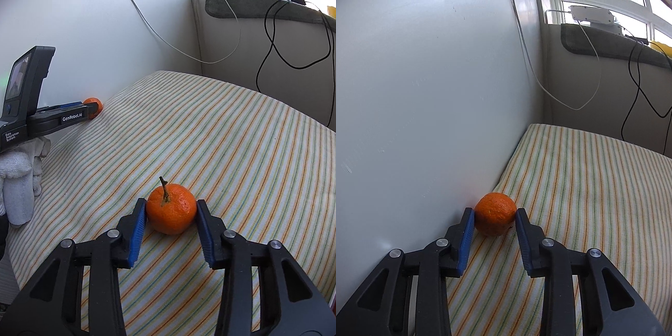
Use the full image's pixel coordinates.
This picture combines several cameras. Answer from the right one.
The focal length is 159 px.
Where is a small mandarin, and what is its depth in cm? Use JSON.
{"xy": [495, 217], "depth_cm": 11.3}
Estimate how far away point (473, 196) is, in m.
0.14
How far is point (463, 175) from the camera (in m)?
0.12
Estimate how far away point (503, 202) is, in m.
0.12
